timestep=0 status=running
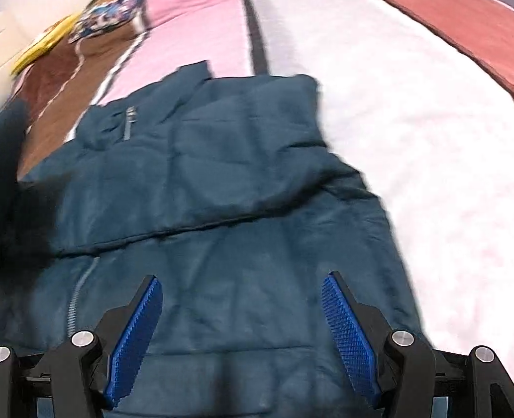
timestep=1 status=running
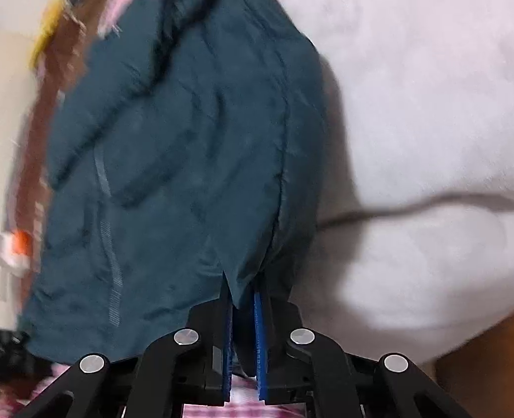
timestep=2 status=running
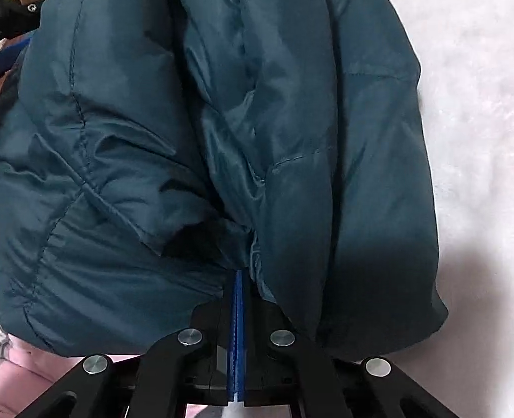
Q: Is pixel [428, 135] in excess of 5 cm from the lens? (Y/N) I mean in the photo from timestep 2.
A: Y
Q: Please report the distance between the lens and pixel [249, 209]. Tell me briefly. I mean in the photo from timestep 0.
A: 25 cm or so.
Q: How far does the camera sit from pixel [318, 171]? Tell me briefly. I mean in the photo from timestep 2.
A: 9 cm.
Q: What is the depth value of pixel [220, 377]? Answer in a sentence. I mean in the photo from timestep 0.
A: It's 18 cm away.
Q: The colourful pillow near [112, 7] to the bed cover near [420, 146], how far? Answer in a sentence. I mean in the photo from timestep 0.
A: I'd say 125 cm.
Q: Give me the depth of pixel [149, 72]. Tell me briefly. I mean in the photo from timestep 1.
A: Somewhere near 27 cm.
